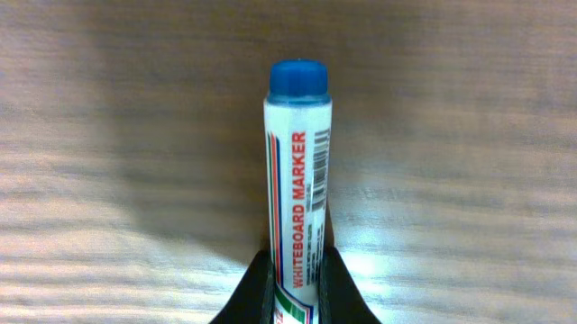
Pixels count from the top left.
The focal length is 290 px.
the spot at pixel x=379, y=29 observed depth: 0.071m
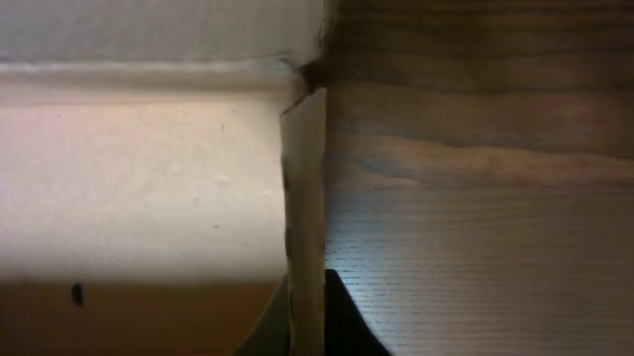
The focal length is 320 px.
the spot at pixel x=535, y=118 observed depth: 0.160m
